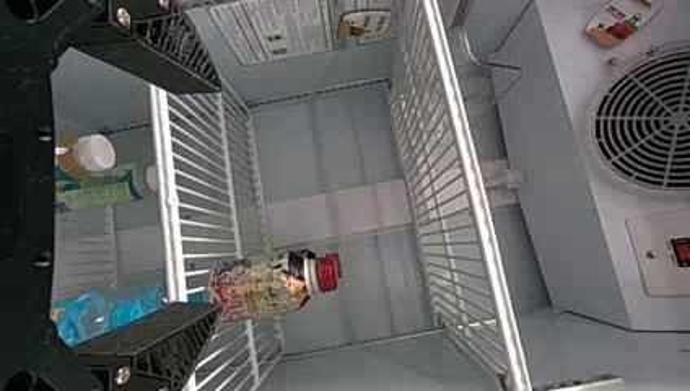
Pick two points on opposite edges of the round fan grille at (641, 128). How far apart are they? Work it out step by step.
Real span ~ 14.6 cm
Opposite edges: (641, 62), (641, 184)
Span in the image = 184 - 62 = 122 px
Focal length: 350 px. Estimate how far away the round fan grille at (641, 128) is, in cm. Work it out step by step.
Distance from the camera = focal length * real span / span in the image = 350 * 14.6 / 122 = 41.9 cm
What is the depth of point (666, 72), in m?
0.406
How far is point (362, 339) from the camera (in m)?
0.640
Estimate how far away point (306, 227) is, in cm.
65.0
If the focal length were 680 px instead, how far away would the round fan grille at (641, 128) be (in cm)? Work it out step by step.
Distance from the camera = focal length * real span / span in the image = 680 * 14.6 / 122 = 81.4 cm
